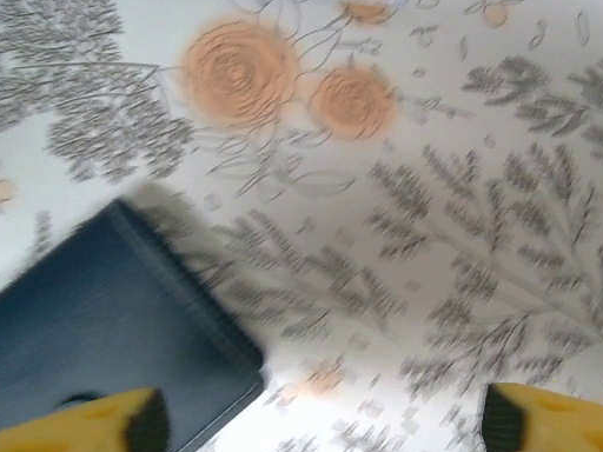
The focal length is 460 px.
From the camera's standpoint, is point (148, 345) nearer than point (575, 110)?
Yes

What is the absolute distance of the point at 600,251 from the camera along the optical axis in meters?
0.164

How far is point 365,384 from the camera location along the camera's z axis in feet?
0.520

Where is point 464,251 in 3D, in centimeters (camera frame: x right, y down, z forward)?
(5.9, 0.9, 16.3)

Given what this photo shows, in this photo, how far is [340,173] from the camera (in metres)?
0.164

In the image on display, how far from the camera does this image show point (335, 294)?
16.1 centimetres

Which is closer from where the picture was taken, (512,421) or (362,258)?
(512,421)

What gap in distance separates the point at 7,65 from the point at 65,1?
3.0cm

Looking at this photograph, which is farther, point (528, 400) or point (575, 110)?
point (575, 110)

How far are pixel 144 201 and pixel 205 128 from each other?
0.033m

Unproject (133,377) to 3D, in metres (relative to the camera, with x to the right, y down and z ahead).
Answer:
(-0.051, 0.046, 0.140)

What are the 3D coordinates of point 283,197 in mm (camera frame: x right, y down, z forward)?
(-6, -10, 163)

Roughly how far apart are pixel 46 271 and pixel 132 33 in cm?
8.8

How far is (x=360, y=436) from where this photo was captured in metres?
0.157

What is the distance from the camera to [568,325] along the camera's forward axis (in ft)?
0.531

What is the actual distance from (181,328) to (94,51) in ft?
0.339

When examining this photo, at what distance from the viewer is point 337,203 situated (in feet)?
0.536

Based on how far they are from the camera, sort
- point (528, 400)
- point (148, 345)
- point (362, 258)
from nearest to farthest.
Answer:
point (528, 400) → point (148, 345) → point (362, 258)

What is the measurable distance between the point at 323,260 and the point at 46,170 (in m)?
0.101

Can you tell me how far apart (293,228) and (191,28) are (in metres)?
0.081

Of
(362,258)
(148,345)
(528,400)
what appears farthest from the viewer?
(362,258)

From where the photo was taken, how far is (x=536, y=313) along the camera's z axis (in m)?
0.162

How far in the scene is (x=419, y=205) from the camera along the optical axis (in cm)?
16.4
